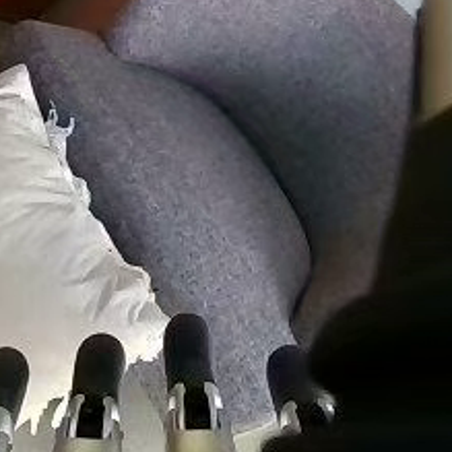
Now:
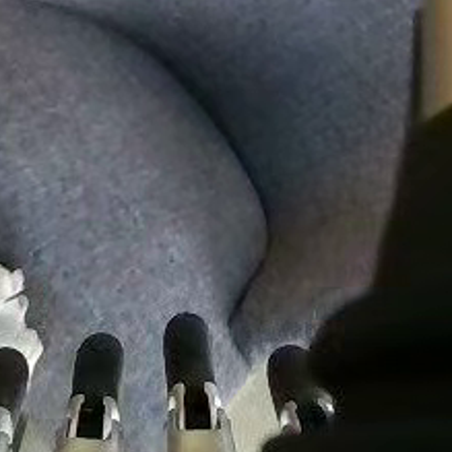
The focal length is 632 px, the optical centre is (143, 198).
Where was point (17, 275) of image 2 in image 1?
[147, 275]
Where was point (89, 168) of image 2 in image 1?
[190, 197]
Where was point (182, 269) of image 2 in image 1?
[257, 277]
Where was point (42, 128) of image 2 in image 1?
[157, 166]
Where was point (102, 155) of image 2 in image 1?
[197, 188]
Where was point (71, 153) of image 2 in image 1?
[177, 186]
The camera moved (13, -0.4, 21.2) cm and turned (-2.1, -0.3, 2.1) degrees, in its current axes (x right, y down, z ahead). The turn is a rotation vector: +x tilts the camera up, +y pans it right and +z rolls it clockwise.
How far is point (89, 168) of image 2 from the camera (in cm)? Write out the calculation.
In image 1: (190, 197)
Lens distortion: small
Without the rotation = (190, 197) rotated by (2.1, 0.3, -2.1) degrees = (193, 172)
Parallax in x = 193 − 89 = 104 px
Pixels from centre = 193 − 143 = 50 px
Depth = (focal length × move right − pixels from centre × move ahead) ÷ parallax = (632 × 13 − 50 × 21.2) ÷ 104 = (8216 − 1060) ÷ 104 = 7156 ÷ 104 = 68.8 cm
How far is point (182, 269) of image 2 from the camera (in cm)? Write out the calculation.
In image 1: (257, 277)
Lens distortion: small
Without the rotation = (257, 277) rotated by (2.1, 0.3, -2.1) degrees = (262, 249)
Parallax in x = 262 − 182 = 80 px
Pixels from centre = 262 − 143 = 119 px
Depth = (focal length × move right − pixels from centre × move ahead) ÷ parallax = (632 × 13 − 119 × 21.2) ÷ 80 = (8216 − 2522.8) ÷ 80 = 5693.2 ÷ 80 = 71.2 cm
